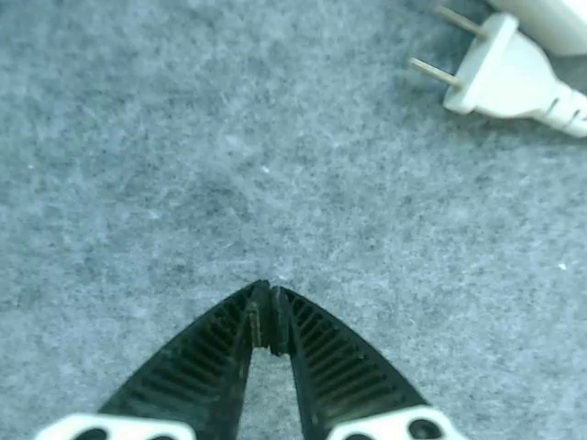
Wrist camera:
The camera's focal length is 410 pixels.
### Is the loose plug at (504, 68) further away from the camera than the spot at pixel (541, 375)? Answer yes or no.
No.

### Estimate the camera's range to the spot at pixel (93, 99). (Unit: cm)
11.3 cm.

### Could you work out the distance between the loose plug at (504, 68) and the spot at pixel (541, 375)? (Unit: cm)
9.9 cm.

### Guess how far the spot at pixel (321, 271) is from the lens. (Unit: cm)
12.6 cm.

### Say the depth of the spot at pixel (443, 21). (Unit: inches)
4.3 in.

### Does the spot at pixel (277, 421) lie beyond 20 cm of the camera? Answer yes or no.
No.

